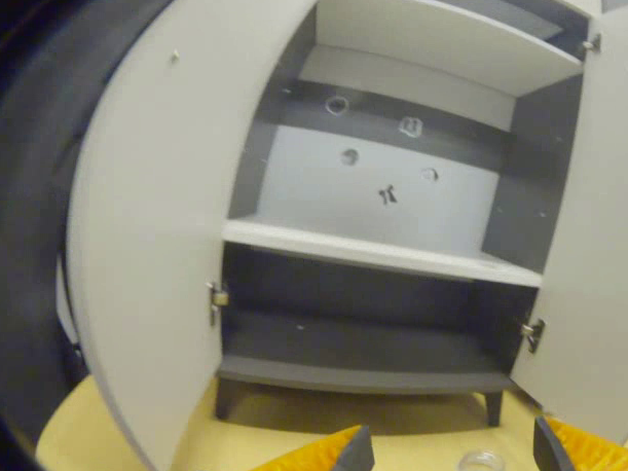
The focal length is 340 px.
the spot at [278, 351] distance from lens ... 20.8 inches
the spot at [575, 468] distance from lens ... 2.3 inches
the spot at [393, 57] distance from lens ... 25.4 inches
the spot at [627, 85] distance from lens ... 10.9 inches
the spot at [355, 391] distance from lens ... 17.5 inches
